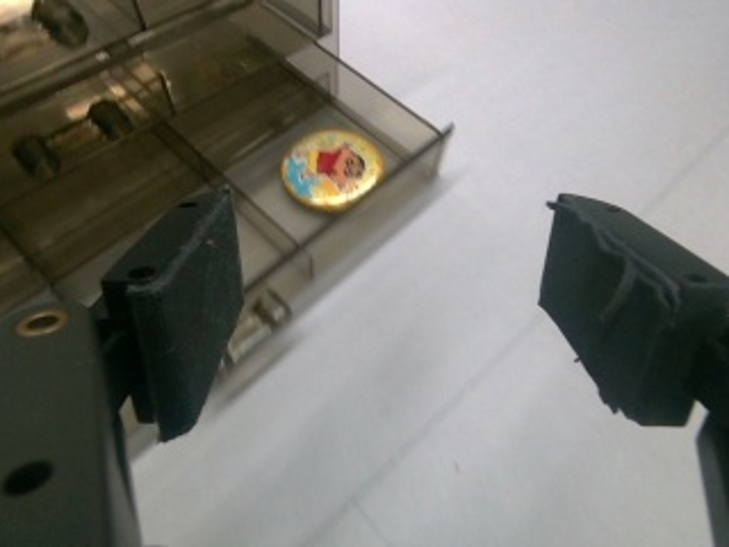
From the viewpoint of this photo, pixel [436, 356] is 18.0 cm away.
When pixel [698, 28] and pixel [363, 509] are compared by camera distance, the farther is pixel [698, 28].
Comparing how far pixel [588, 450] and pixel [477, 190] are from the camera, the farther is pixel [477, 190].
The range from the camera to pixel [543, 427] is 16.9 cm.
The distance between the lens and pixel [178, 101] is 17.7 cm.
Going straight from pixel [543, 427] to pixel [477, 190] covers 10.3 cm.
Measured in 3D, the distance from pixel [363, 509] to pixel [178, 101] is 15.3 cm.
